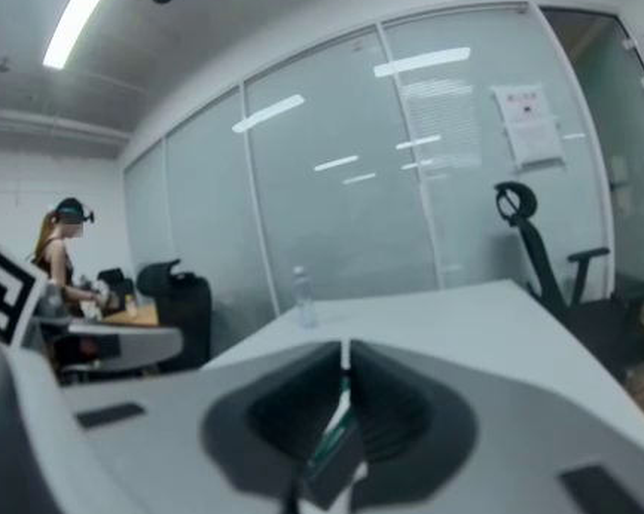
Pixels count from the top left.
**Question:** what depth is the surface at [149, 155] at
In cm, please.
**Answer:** 207cm

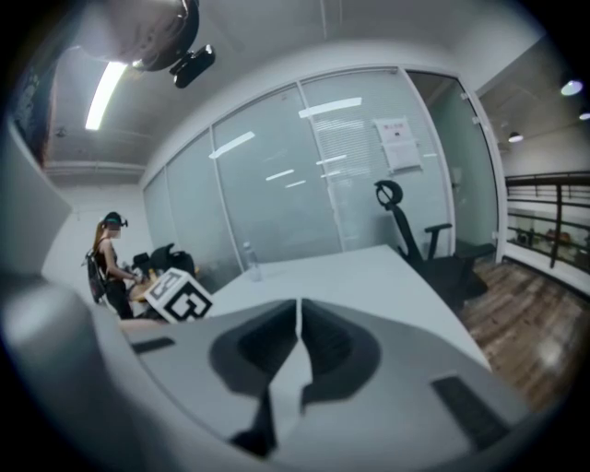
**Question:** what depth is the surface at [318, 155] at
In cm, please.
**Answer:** 107cm

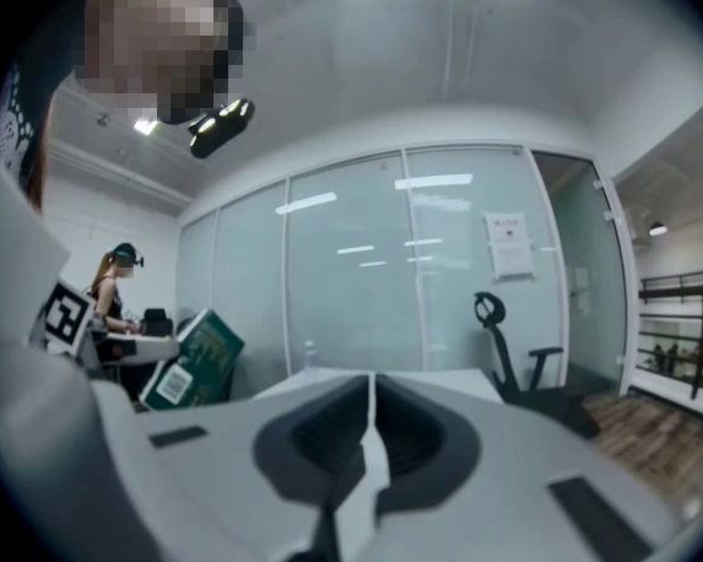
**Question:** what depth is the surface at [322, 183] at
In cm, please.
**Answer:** 155cm

